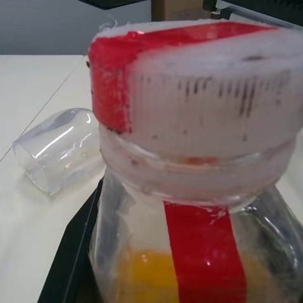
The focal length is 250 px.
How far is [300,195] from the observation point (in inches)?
9.63

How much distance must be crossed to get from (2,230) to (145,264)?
216mm

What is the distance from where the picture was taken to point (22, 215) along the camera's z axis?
23.8 cm

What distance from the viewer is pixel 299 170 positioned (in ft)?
0.888

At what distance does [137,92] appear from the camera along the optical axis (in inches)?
3.05

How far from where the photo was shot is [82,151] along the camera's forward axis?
28.6 cm

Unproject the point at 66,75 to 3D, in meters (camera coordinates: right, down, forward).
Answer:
(-0.174, -0.157, 0.512)

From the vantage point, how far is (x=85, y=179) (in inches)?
10.51

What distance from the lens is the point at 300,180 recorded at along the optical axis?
0.260 m

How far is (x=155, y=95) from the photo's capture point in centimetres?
7.6

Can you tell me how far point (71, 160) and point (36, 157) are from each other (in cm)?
3.8

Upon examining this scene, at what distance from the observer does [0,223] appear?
23.2cm

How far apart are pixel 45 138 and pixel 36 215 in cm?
8.1

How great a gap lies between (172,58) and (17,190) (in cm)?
24.7

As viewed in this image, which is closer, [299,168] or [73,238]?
[73,238]

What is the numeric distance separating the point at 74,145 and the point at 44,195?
2.49 inches

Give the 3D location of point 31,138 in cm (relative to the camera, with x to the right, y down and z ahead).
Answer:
(-12.8, -1.4, 26.4)

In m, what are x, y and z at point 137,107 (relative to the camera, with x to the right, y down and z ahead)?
(-0.004, -0.014, 0.080)

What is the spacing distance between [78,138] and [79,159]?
24mm
